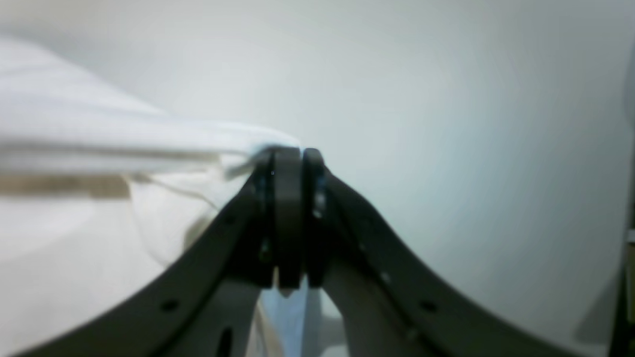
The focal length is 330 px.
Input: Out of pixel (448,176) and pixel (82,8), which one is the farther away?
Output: pixel (448,176)
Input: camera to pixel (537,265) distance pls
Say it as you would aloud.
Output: twenty-five centimetres
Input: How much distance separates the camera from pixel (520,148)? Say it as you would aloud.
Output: twenty-four centimetres
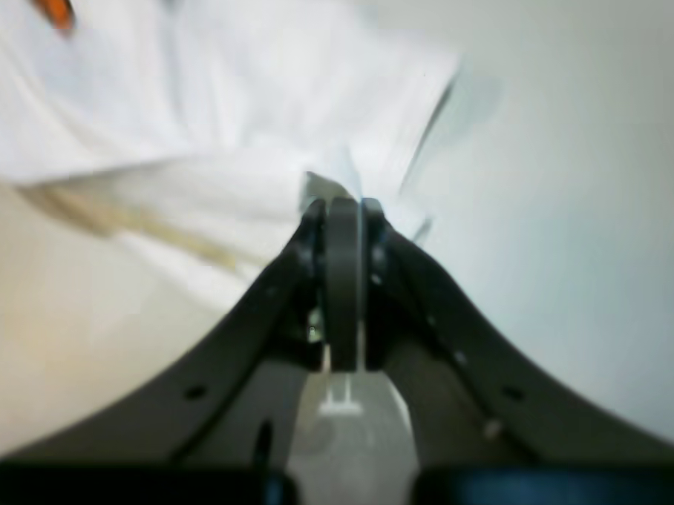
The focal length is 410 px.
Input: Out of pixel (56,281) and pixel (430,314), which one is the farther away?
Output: pixel (56,281)
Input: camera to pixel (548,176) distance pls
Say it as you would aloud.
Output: twenty centimetres
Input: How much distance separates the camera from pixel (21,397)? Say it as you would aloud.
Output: twenty-two centimetres
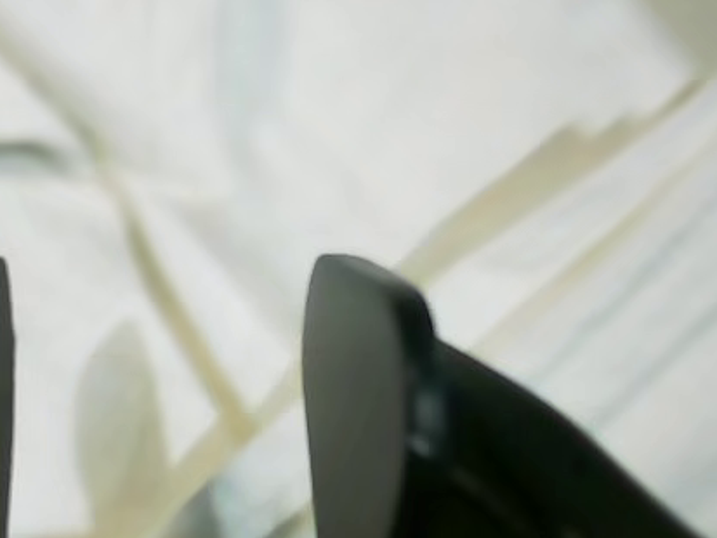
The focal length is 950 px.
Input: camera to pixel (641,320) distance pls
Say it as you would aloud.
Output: eighteen centimetres
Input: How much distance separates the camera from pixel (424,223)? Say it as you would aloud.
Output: eighteen centimetres
